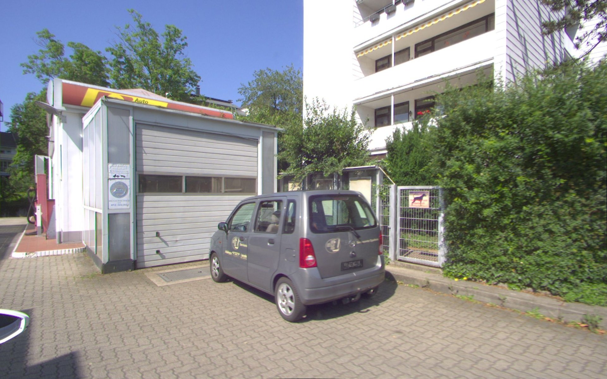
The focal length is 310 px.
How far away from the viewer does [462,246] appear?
5.08m

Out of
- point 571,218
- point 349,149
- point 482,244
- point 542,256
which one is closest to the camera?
point 571,218

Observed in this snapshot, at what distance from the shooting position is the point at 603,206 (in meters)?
3.88

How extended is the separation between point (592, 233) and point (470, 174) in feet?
5.19

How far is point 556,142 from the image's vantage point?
3.85m

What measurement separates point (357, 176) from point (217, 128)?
3596mm

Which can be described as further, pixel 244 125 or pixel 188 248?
pixel 244 125

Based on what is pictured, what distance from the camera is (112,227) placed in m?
6.24

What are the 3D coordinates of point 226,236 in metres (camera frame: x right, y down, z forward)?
(-1.32, 0.68, 5.32)

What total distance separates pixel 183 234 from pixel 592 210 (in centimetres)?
727

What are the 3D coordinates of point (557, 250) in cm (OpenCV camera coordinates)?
(342, 71, 418)

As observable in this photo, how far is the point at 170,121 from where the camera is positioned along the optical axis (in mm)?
6969

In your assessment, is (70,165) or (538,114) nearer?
(538,114)

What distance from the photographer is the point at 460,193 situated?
508 centimetres

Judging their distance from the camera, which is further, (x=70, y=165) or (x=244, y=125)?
(x=70, y=165)

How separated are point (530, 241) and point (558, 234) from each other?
348mm

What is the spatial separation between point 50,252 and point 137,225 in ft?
9.79

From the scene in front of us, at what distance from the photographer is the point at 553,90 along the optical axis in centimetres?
351

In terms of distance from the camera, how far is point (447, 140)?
5098 millimetres

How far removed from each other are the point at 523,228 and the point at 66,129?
10.9m

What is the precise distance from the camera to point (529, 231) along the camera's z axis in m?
4.34

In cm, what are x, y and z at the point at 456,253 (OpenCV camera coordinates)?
(256, 93, 522)

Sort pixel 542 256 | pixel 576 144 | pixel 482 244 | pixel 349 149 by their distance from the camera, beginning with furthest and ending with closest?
pixel 349 149 → pixel 482 244 → pixel 542 256 → pixel 576 144
